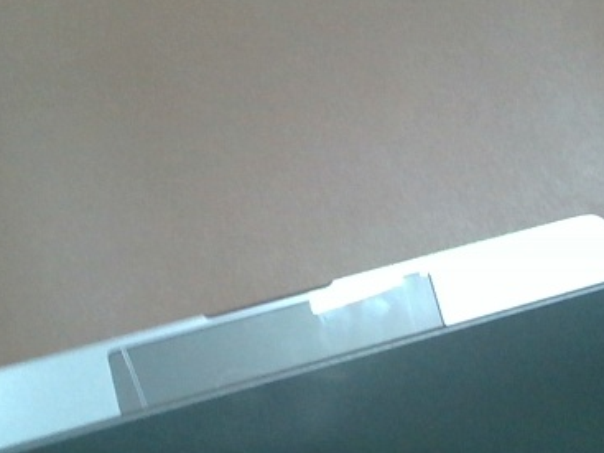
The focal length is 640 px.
Point [432, 261] — depth? Round it. Don't use digits.

Twenty-seven centimetres

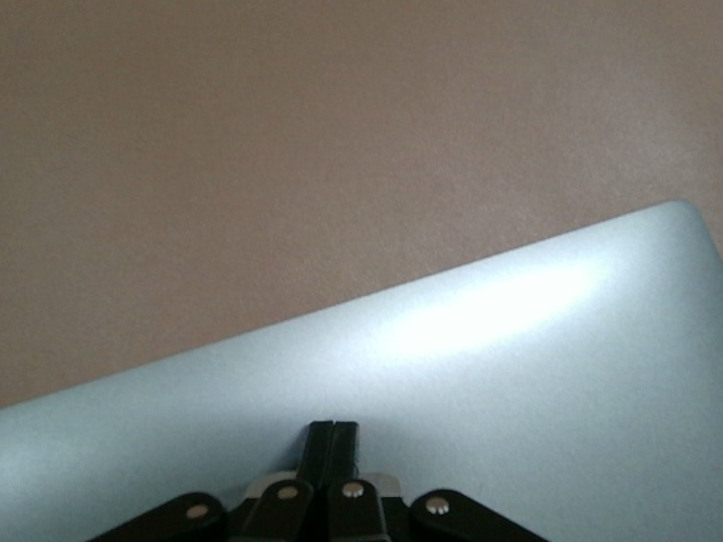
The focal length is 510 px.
Point [118, 450] — depth? Round it. Don't use digits.

Sixteen centimetres

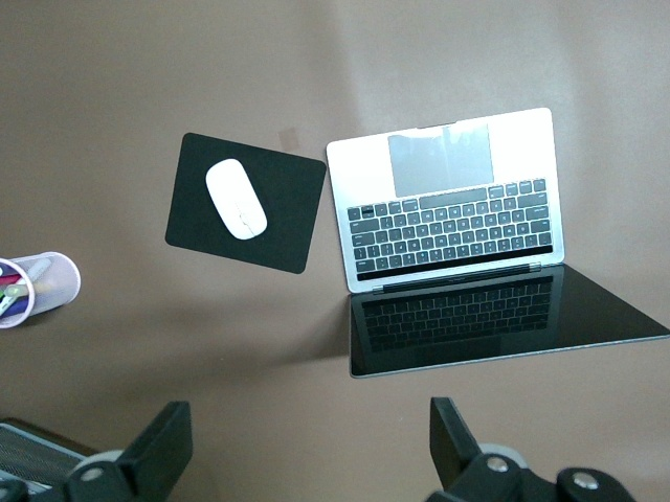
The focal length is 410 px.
Point [481, 173] — depth? Round it. Don't use digits.

Fifty-five centimetres

